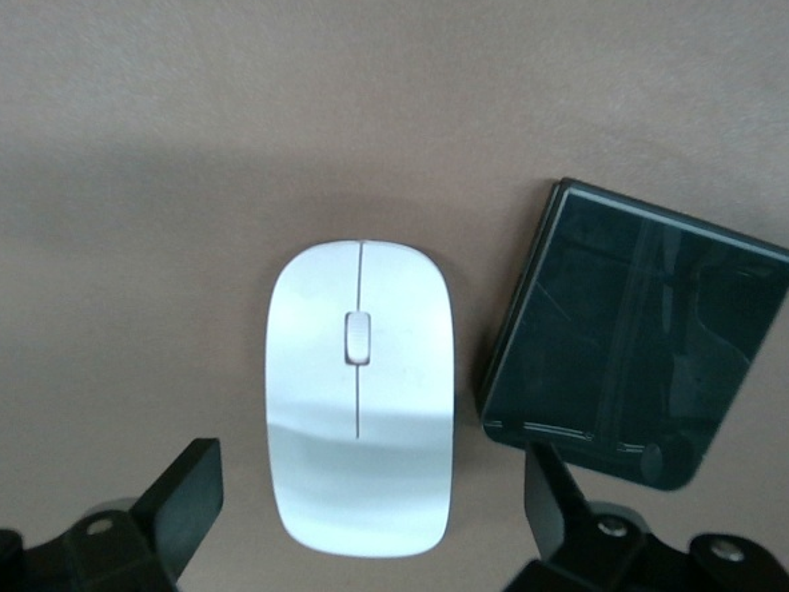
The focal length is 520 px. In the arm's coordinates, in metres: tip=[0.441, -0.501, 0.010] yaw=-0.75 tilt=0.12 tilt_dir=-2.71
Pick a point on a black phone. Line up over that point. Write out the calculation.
Black phone: at (640, 330)
Spot straight below the gripper: (373, 472)
Gap right in the image ≈ 0.081 m
Gap up in the image ≈ 0.047 m
Image right, in the arm's axes = (cos(yaw), sin(yaw)) = (cos(-0.75), sin(-0.75)) = (0.732, -0.682)
Image up, in the arm's axes = (-sin(yaw), cos(yaw)) = (0.682, 0.732)
Move = gap right × image right + gap up × image up = 0.081 × (0.732, -0.682) + 0.047 × (0.682, 0.732) = (0.091, -0.021) m
Target = tip + move = (0.441, -0.501) + (0.091, -0.021) = (0.532, -0.522) m
Length of the move = √(0.091² + (-0.021)²) = 0.093 m
Already lined up (within 0.02 m)? 0.093 ≥ 0.02, so no
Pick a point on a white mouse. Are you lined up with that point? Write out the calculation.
White mouse: at (359, 400)
Spot straight below the gripper: (373, 472)
Gap right in the image ≈ -0.001 m
Gap up in the image ≈ 0.029 m
Image right, in the arm's axes = (cos(yaw), sin(yaw)) = (cos(-0.75), sin(-0.75)) = (0.732, -0.682)
Image up, in the arm's axes = (-sin(yaw), cos(yaw)) = (0.682, 0.732)
Move = gap right × image right + gap up × image up = -0.001 × (0.732, -0.682) + 0.029 × (0.682, 0.732) = (0.019, 0.022) m
Target = tip + move = (0.441, -0.501) + (0.019, 0.022) = (0.460, -0.479) m
Length of the move = √(0.019² + 0.022²) = 0.029 m
Lined up (within 0.02 m)? 0.029 ≥ 0.02, so no
